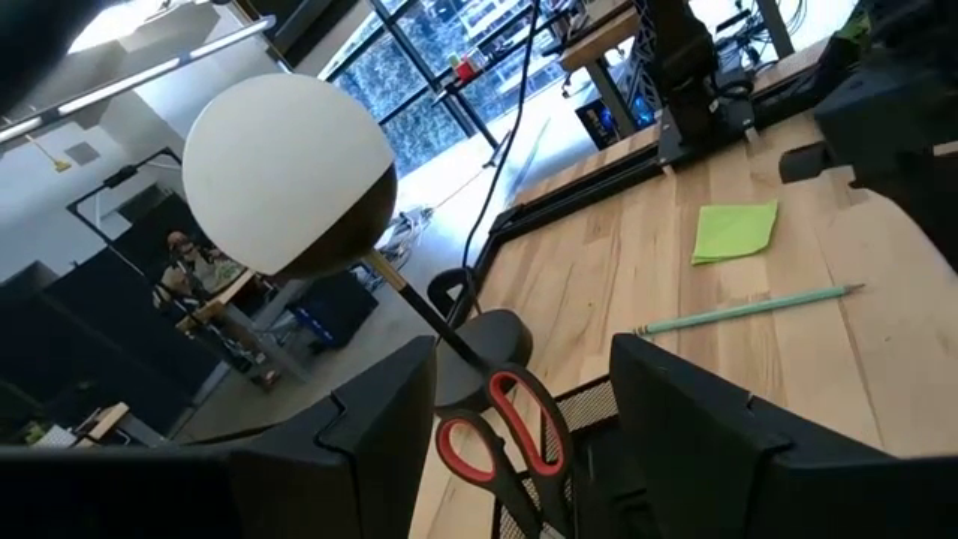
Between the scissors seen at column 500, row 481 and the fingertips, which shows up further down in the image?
the scissors seen at column 500, row 481
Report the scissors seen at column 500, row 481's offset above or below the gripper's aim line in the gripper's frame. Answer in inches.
down by 6 inches
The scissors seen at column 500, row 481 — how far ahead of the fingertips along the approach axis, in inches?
about 5 inches
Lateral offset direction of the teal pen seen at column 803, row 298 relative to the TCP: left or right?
right
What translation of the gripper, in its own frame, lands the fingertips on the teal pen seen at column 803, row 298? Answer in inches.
right by 10 inches / down by 4 inches / forward by 10 inches
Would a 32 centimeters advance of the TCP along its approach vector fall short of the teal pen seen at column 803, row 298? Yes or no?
no
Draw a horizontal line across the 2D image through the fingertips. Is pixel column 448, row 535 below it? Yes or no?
yes
